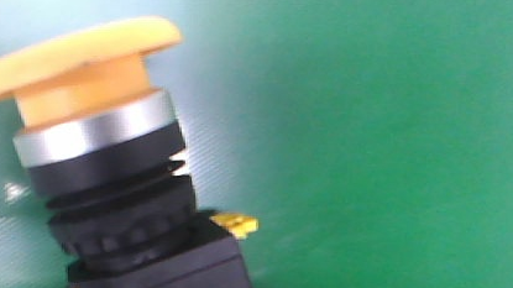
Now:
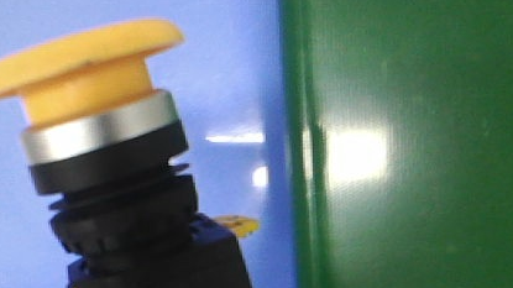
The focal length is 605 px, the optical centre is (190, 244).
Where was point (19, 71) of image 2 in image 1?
moved
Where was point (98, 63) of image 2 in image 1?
moved
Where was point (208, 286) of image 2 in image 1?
moved
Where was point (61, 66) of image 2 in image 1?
moved
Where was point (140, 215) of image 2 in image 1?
moved
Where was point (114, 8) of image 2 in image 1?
out of view
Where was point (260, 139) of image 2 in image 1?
out of view
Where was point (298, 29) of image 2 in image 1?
out of view
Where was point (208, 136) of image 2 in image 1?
out of view
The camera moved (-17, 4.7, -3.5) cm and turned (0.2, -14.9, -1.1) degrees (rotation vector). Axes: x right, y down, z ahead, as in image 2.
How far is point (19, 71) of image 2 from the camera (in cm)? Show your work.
In image 1: it moved, so can't triangulate
Depth by eye ≈ 10.1 cm
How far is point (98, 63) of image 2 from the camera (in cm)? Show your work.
In image 1: it moved, so can't triangulate
Depth by eye ≈ 10.4 cm
